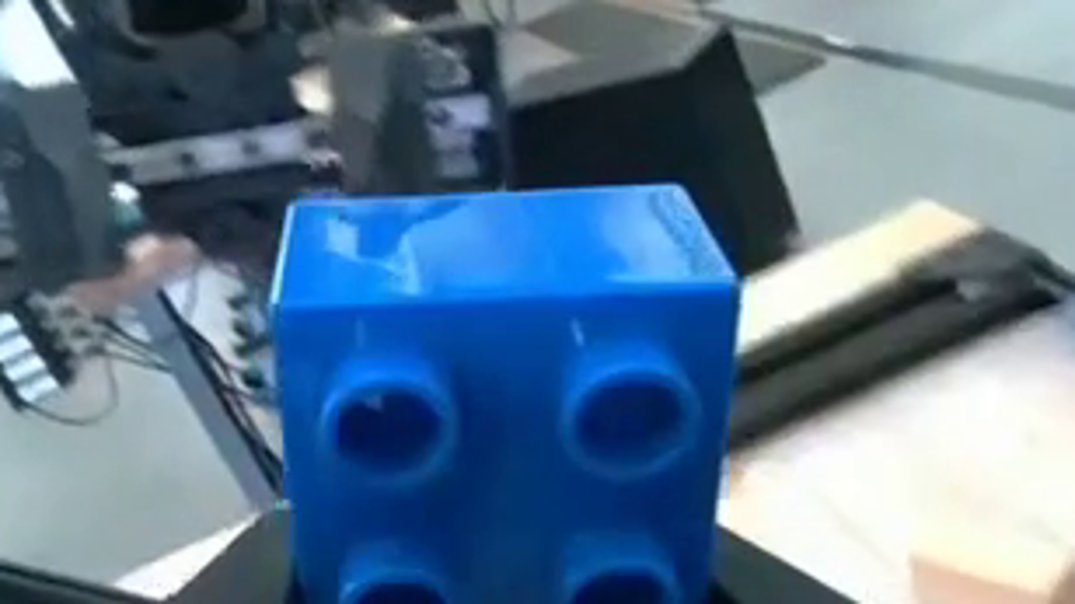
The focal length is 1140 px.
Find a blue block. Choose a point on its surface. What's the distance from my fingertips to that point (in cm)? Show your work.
Where the fingertips would meet: at (499, 558), depth ≈ 10.9 cm
Blue block: at (500, 322), depth ≈ 7.7 cm
Forward = object depth − fingertip depth = 7.7 − 10.9 = -3.2 cm
Right of the fingertips ≈ -0.3 cm
Down from the fingertips ≈ -2.1 cm
Straight-line distance = √(forward² + right² + down²) = √((-3.2)² + (-0.3)² + (-2.1)²) = 3.8 cm
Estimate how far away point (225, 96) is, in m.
0.356
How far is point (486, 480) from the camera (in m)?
0.082
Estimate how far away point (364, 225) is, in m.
0.087
